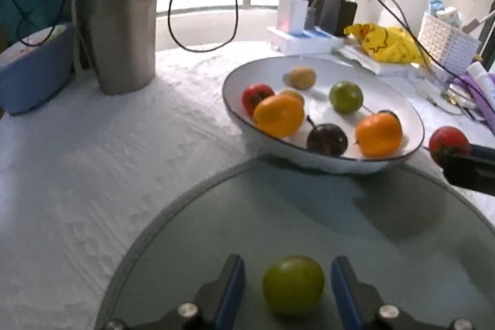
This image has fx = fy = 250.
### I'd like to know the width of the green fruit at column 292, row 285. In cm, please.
Close to 2.7cm.

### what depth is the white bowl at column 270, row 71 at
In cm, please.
23.6cm from the camera.

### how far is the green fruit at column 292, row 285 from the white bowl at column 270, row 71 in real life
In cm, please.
About 21.4cm apart.

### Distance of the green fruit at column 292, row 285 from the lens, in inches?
About 4.1in from the camera.

